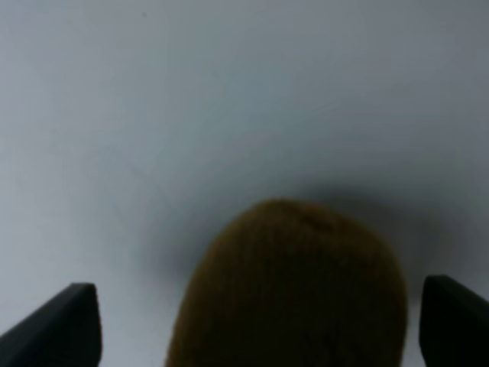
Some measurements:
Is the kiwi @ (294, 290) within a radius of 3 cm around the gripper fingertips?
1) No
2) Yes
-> 2) Yes
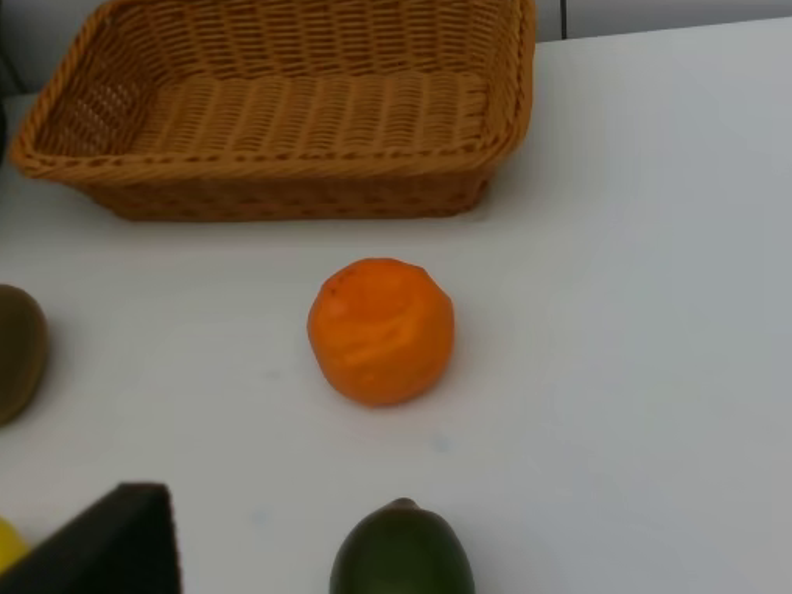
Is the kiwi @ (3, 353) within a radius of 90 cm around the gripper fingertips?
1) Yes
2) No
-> 1) Yes
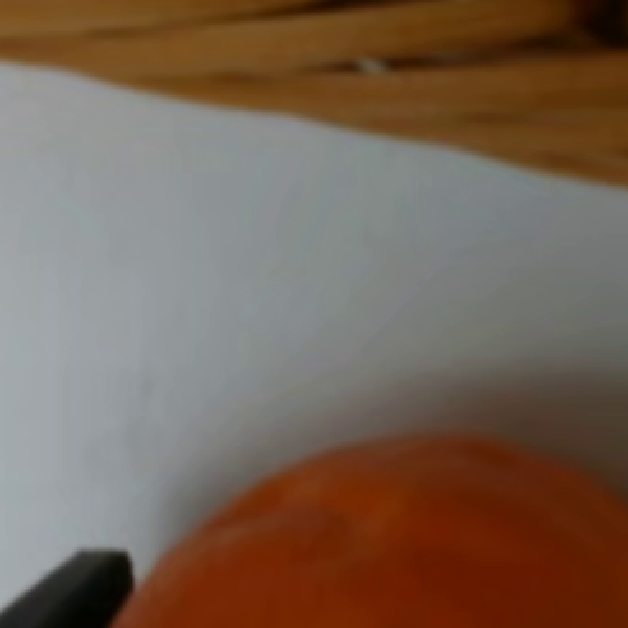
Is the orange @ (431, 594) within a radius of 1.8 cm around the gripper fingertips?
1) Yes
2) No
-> 2) No
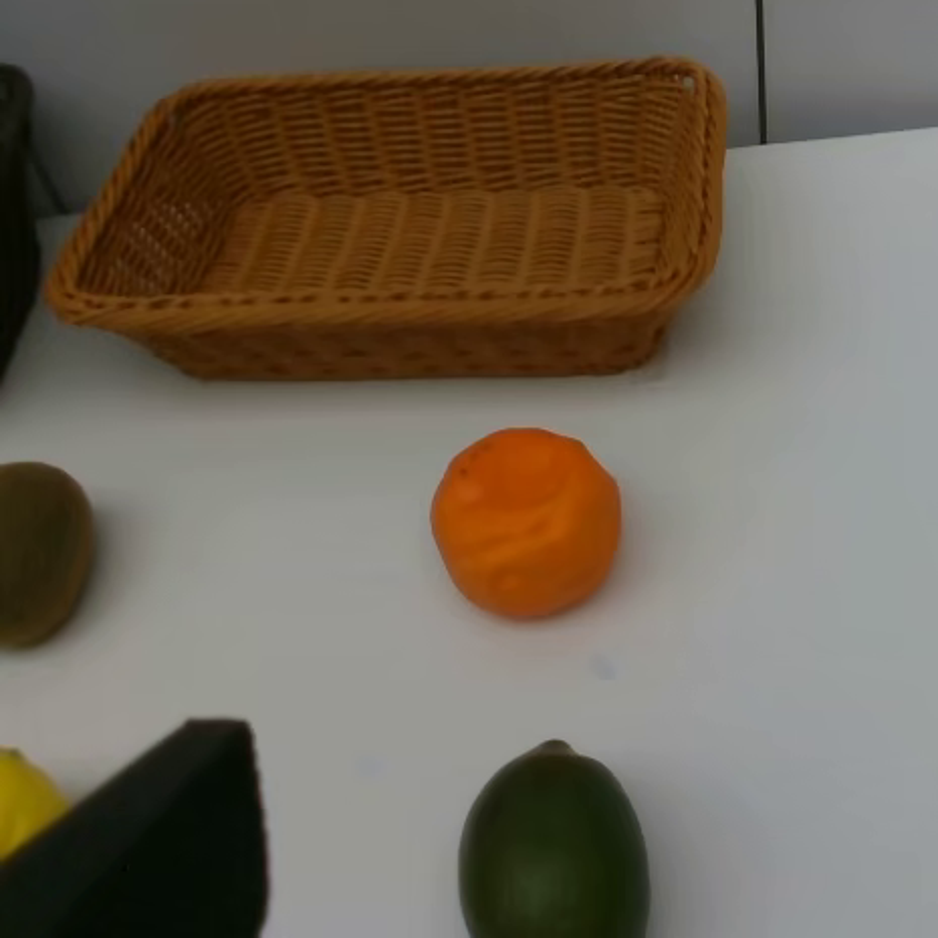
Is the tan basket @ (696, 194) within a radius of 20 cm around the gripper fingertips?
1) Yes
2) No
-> 2) No
